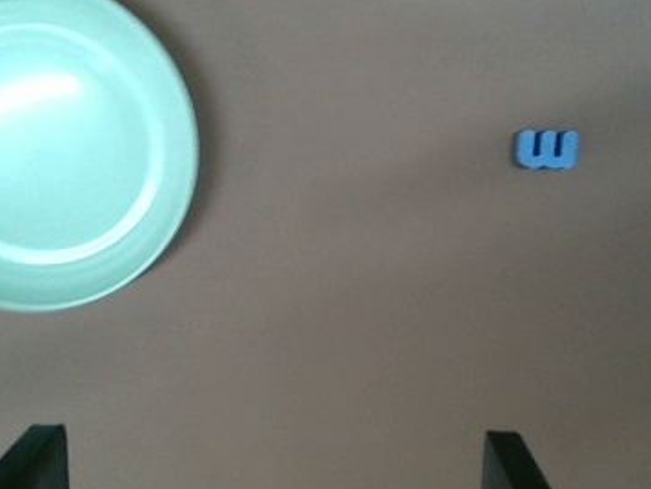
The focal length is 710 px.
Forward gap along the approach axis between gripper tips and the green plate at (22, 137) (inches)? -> 10.5 in ahead.
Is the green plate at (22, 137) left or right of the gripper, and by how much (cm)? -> For the green plate at (22, 137): 17.1 cm to the left.
